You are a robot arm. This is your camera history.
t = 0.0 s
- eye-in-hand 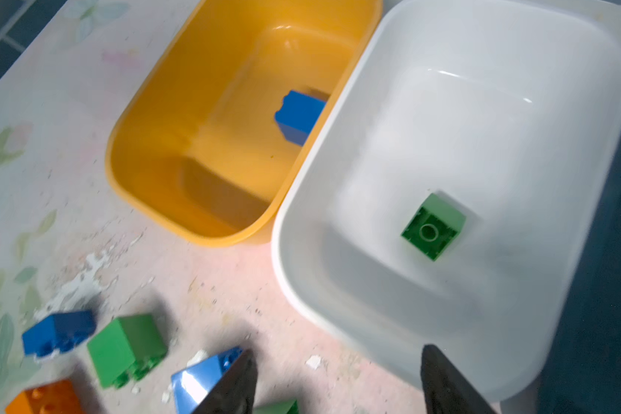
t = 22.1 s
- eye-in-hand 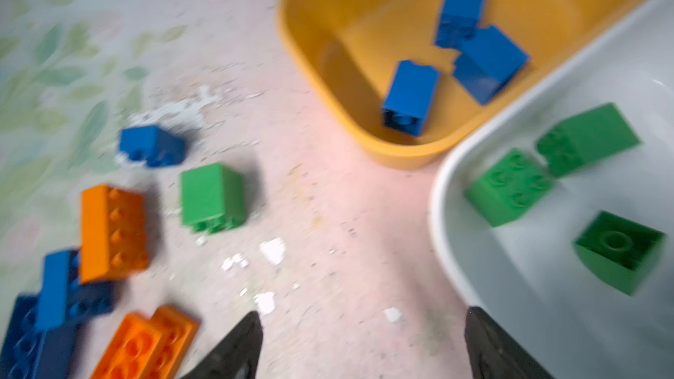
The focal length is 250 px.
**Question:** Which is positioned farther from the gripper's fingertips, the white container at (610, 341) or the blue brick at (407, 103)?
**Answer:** white container

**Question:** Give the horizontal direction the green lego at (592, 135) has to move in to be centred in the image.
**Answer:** left

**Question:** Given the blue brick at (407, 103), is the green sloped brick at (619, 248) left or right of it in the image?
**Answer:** right

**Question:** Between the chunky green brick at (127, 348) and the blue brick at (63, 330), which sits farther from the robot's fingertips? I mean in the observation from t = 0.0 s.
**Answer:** blue brick

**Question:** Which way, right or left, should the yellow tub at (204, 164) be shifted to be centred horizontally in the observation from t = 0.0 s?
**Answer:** right

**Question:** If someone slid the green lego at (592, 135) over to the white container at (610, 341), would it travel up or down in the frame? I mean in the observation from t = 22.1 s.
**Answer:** down

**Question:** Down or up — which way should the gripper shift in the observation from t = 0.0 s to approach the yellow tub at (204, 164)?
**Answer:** up

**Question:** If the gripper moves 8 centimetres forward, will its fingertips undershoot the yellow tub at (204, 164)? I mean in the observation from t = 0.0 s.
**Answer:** Yes

